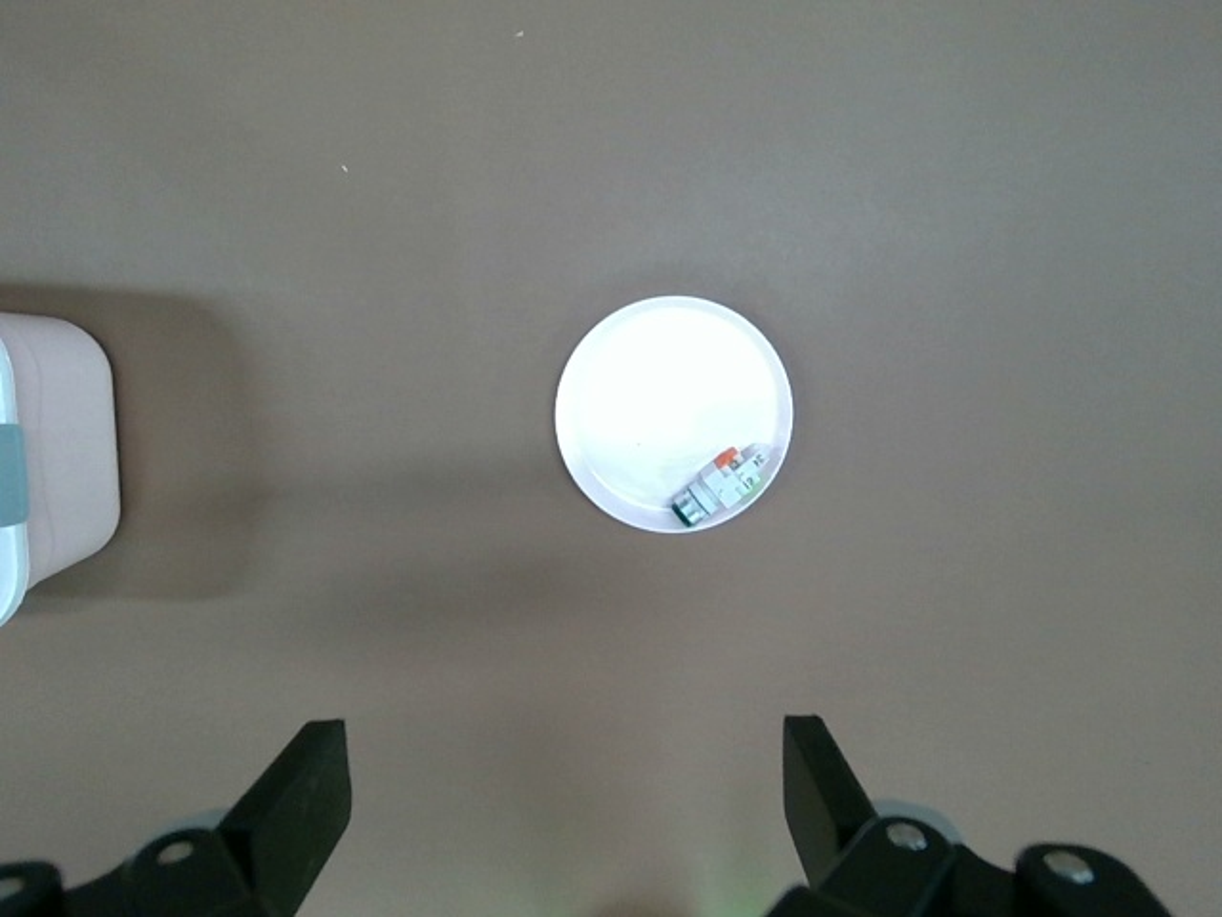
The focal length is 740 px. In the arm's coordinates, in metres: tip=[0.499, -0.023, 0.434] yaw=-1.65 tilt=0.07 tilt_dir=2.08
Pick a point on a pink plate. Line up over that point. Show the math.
Pink plate: pixel (674, 415)
Going straight down, the gripper lands at: (626, 453)
Error right in the picture: about 0.039 m
Error up in the picture: about 0.030 m
Picture right, in the arm's axes = (cos(yaw), sin(yaw)) = (cos(-1.65), sin(-1.65)) = (-0.079, -0.997)
Picture up, in the arm's axes = (-sin(yaw), cos(yaw)) = (0.997, -0.079)
Move = error right * picture right + error up * picture up = 0.039 * (-0.079, -0.997) + 0.030 * (0.997, -0.079) = (0.027, -0.041) m
Target = tip + move = (0.499, -0.023) + (0.027, -0.041) = (0.526, -0.064) m
Distance to move = sqrt(0.027^2 + (-0.041)^2) = 0.049 m
Lined up before the move (within 0.02 m)? 0.049 >= 0.02, so no
